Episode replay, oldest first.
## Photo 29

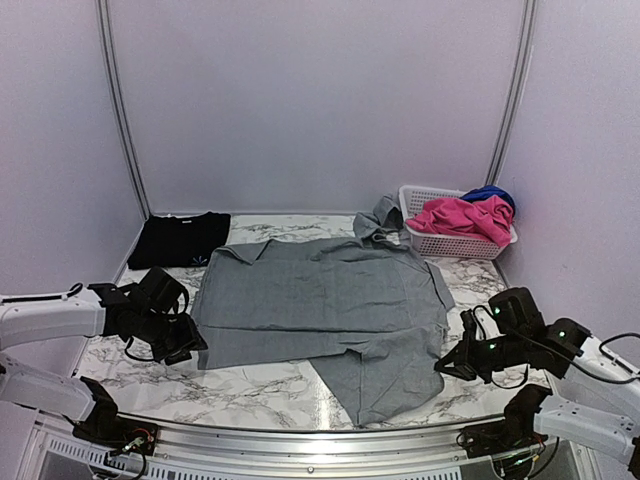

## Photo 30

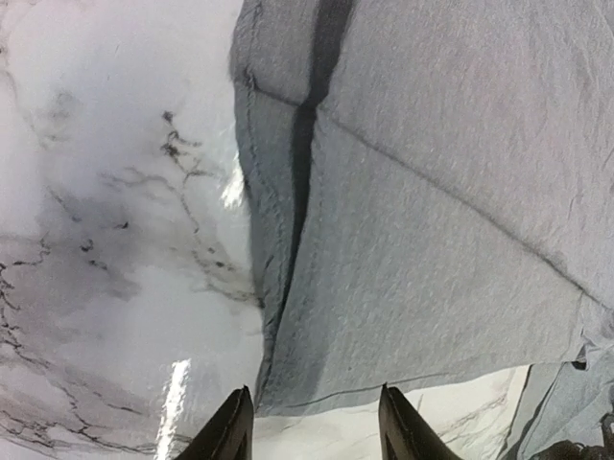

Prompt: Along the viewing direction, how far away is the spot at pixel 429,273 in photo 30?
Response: 13.3 cm

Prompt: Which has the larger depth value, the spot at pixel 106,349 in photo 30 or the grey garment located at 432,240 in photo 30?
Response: The grey garment located at 432,240 in photo 30

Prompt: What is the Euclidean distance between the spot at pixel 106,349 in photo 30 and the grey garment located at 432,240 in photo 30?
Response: 13.1 cm

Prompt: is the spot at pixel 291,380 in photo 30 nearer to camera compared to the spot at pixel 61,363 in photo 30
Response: No

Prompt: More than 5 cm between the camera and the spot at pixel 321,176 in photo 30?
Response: Yes

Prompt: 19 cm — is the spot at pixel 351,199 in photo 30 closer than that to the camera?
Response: Yes

